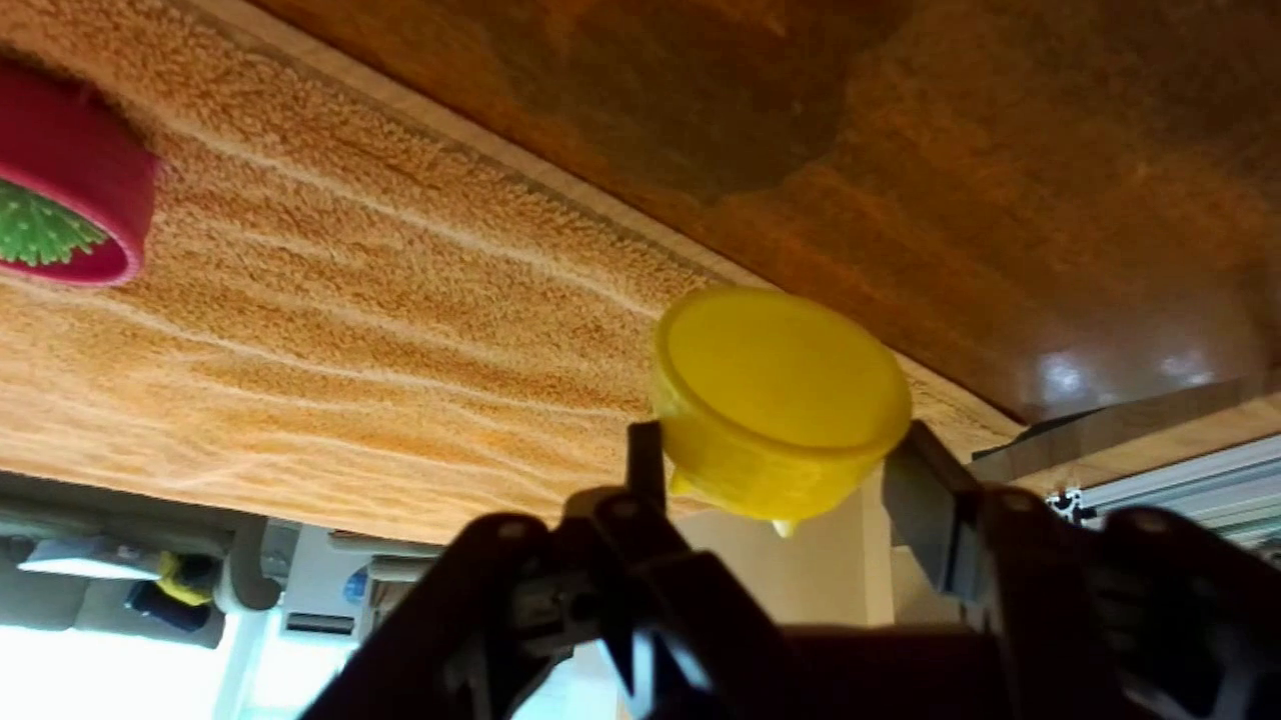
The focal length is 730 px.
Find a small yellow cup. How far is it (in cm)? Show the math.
Pixel: (785, 381)
Opposite edges: (652, 360), (886, 454)
Size in the image = sqrt((886 - 652)^2 + (454 - 360)^2) = 252 px
Real size ≈ 5.1 cm
Depth = focal length * real size / size in the image = 730 * 5.1 / 252 = 14.8 cm
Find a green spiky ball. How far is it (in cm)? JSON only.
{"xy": [39, 227], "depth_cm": 18.7}
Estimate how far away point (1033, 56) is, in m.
0.157
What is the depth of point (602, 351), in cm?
29.7
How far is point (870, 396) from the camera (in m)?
0.155
